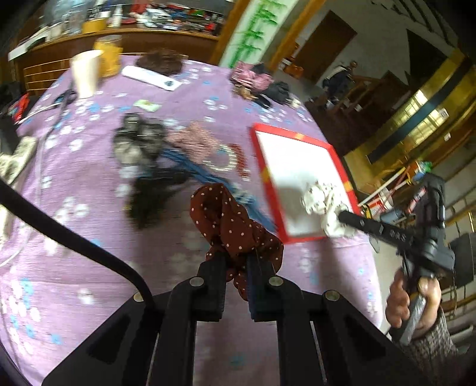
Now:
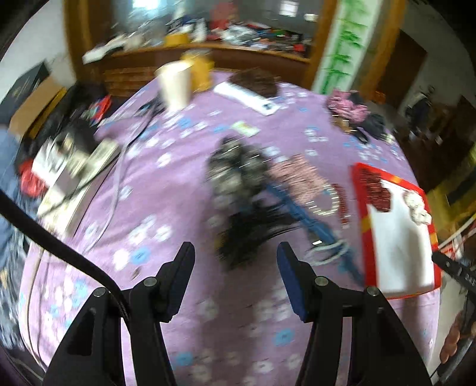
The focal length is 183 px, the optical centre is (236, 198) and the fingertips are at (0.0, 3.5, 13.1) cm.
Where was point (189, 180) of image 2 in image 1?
[99, 157]
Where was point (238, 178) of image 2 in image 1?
[138, 148]
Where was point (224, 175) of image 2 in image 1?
[127, 147]
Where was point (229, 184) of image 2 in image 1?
[131, 154]
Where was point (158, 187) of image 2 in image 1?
[74, 170]
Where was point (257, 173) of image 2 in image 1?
[154, 141]
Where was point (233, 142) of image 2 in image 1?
[134, 118]
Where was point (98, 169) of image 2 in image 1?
[22, 164]
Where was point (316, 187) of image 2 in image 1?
[212, 147]
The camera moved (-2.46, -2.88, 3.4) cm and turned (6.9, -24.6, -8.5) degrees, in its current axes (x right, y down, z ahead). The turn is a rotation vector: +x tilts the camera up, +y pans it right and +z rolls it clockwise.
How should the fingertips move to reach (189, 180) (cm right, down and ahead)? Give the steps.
Match in image 1: (99, 157)
Lens distortion: too large to triangulate
Depth by eye ≈ 27.4 cm
Right of the camera ≈ -7.2 cm
Down from the camera ≈ -2.9 cm
From the fingertips = (right, down, depth) - fingertips = (-7.2, -2.9, 27.4) - (0.0, 3.5, 13.1) = (-7.2, -6.4, 14.3) cm
If I closed now, would that point be between the fingertips? no
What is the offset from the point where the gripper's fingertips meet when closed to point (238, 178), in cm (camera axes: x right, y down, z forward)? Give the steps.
Match in image 1: (138, 148)
Lens distortion: too large to triangulate
Depth by eye ≈ 24.8 cm
Right of the camera = (x - centre x) × depth / focal length = (238 - 236) × 24.8 / 183 = 0.3 cm
Down from the camera = (y - centre y) × depth / focal length = (178 - 198) × 24.8 / 183 = -2.7 cm
From the fingertips = (right, down, depth) - fingertips = (0.3, -2.7, 24.8) - (0.0, 3.5, 13.1) = (0.3, -6.2, 11.7) cm
If I closed now, would that point be between the fingertips? no
